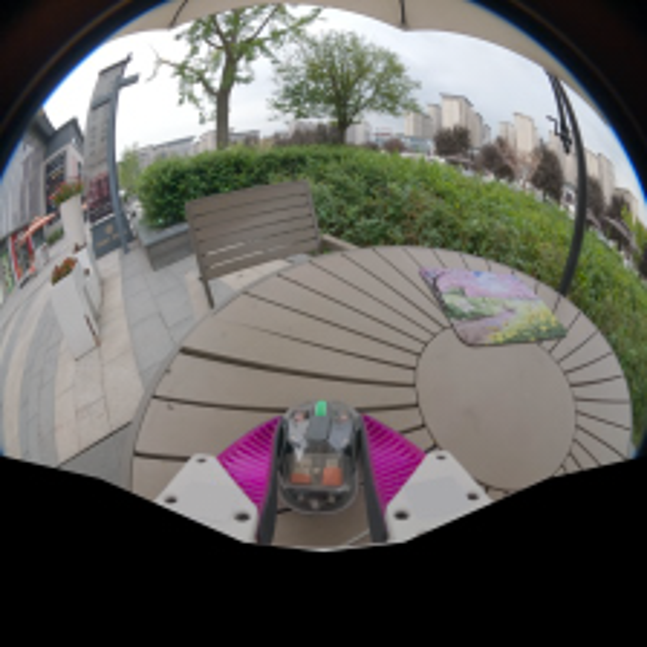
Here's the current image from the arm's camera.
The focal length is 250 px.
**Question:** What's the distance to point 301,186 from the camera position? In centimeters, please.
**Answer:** about 91.3cm

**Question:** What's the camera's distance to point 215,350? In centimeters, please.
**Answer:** about 28.7cm

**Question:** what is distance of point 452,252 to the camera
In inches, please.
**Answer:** about 21.3in

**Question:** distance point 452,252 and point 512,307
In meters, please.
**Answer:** about 0.241m

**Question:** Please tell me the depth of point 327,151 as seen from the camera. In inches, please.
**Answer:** about 127.6in

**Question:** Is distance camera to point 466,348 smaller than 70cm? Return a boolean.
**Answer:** true

